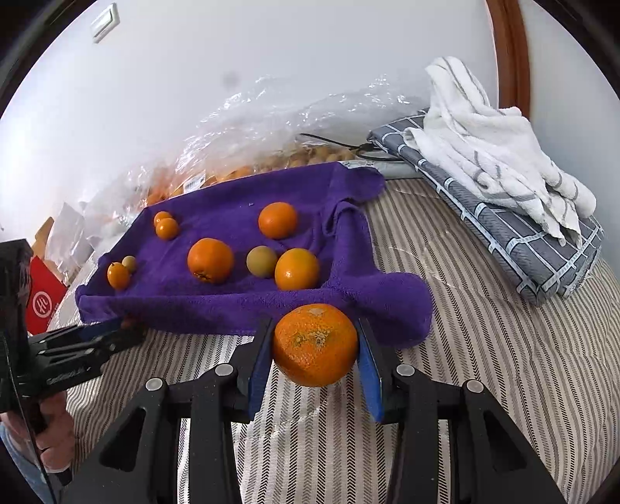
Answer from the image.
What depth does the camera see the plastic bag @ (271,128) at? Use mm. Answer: 333
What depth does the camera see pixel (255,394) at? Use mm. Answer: 71
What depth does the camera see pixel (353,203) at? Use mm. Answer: 221
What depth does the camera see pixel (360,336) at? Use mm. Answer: 102
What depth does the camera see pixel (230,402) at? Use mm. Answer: 65
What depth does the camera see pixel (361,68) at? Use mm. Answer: 304
